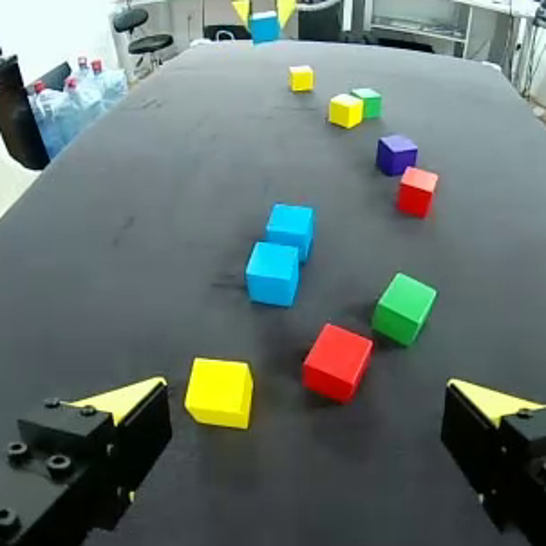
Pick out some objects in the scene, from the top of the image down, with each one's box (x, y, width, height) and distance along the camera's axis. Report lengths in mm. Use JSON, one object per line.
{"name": "black office chair", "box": [112, 7, 62, 64], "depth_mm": 2084}
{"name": "plastic water bottle", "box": [92, 60, 35, 48], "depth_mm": 1715}
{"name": "yellow cube", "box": [289, 65, 26, 27], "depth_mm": 526}
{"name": "plastic water bottle", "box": [31, 80, 34, 79], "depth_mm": 1542}
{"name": "green cube", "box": [351, 89, 30, 30], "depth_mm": 455}
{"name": "yellow cube", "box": [329, 94, 34, 34], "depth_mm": 437}
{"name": "purple cube", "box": [376, 136, 42, 39], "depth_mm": 361}
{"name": "red cube", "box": [396, 166, 42, 53], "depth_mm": 320}
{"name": "green cube", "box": [372, 273, 66, 74], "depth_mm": 227}
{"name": "red cube", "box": [304, 324, 68, 79], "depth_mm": 205}
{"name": "yellow cube", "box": [184, 358, 69, 70], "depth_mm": 188}

